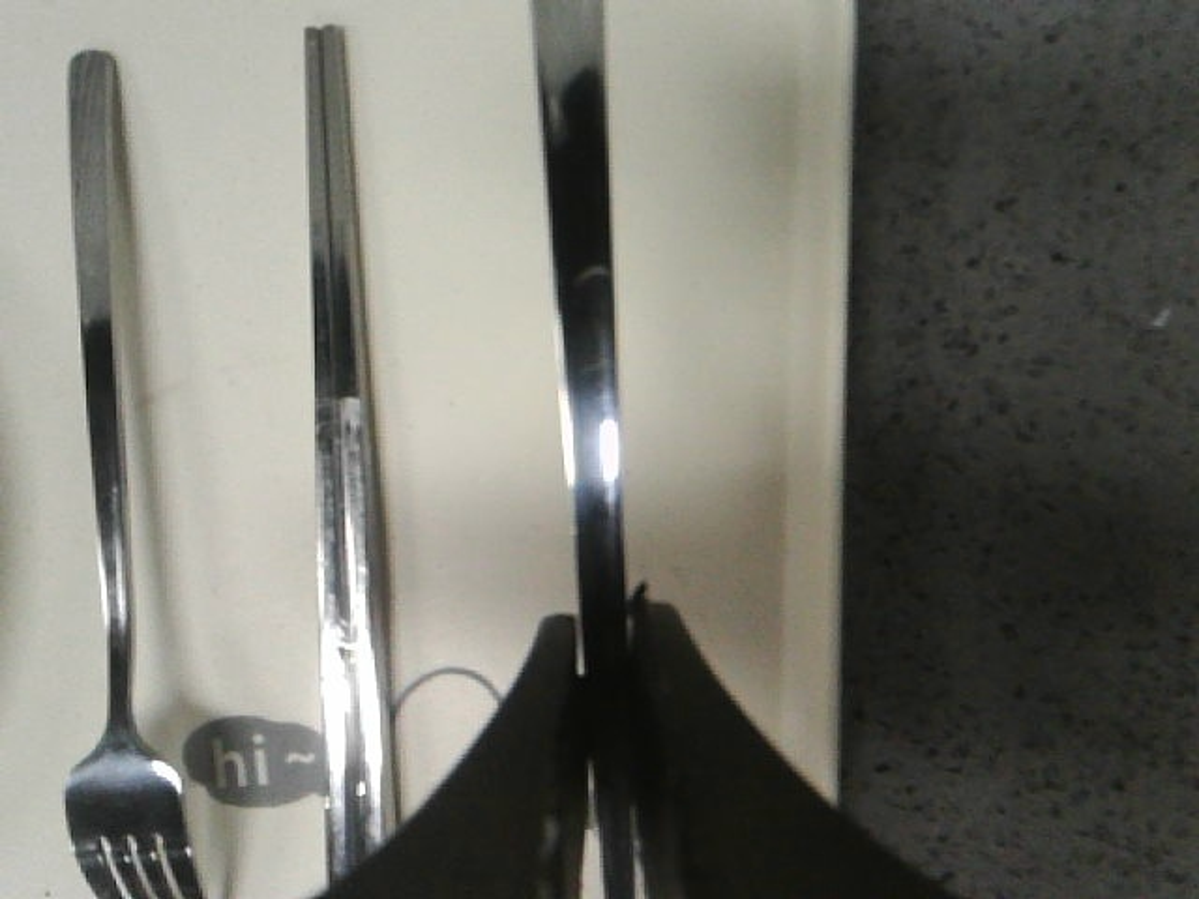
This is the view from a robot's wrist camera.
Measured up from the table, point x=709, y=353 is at 0 inches.
